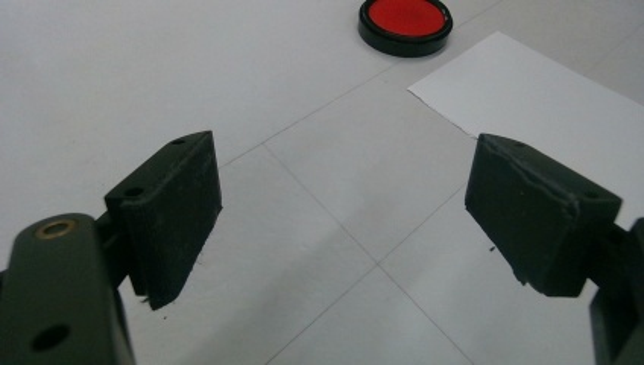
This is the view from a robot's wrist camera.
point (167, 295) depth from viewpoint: 3 inches
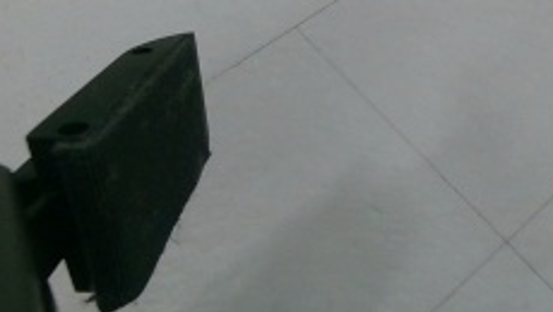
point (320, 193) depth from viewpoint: 6 inches
